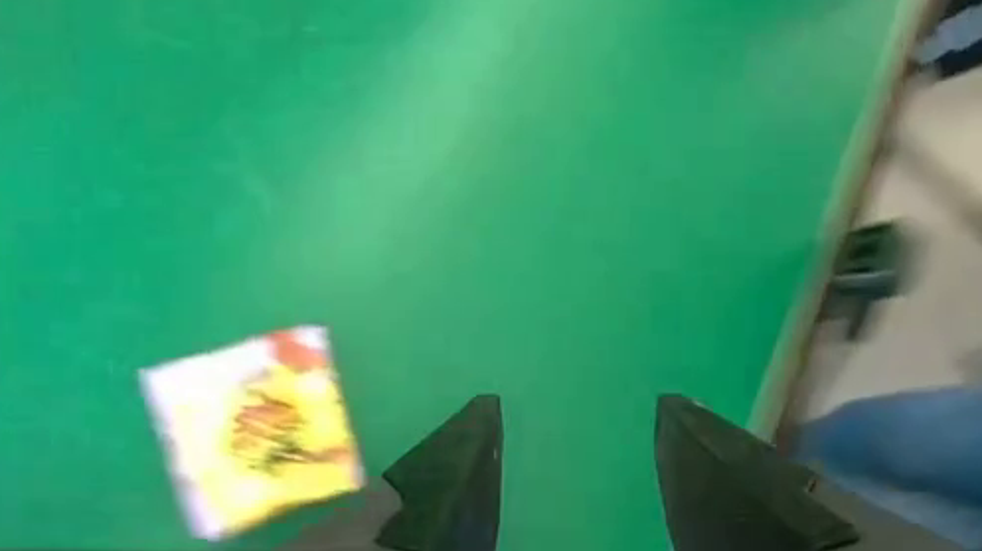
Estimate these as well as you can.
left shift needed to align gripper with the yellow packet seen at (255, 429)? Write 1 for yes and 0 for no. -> 1
